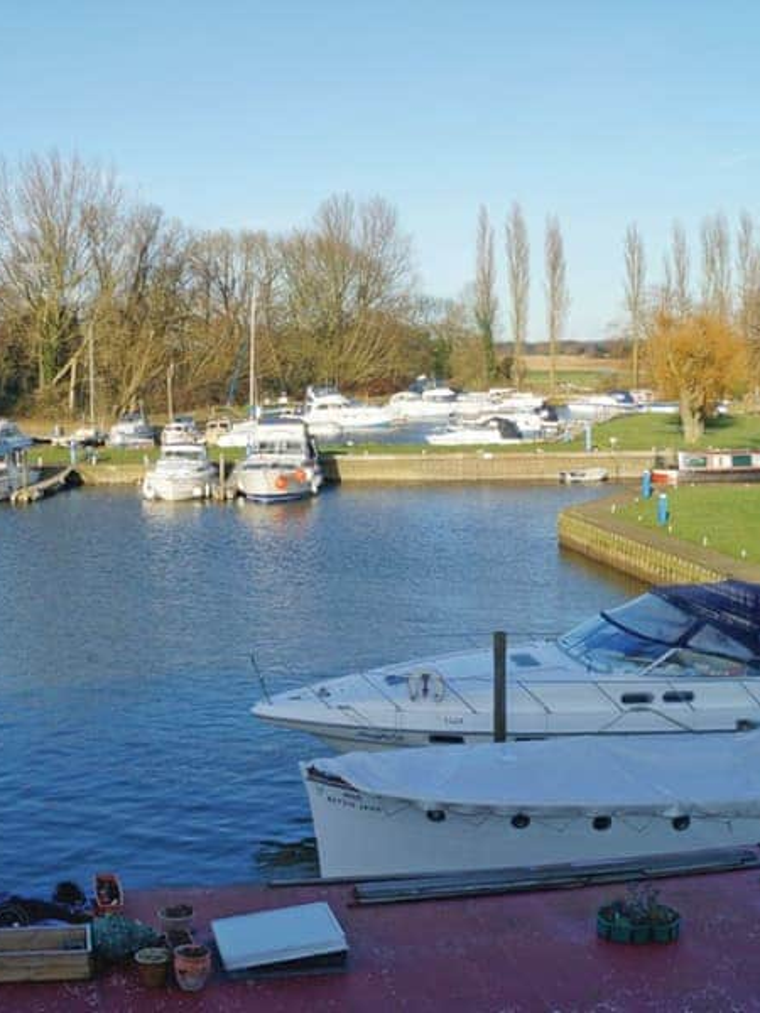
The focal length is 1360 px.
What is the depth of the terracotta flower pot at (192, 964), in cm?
987.5
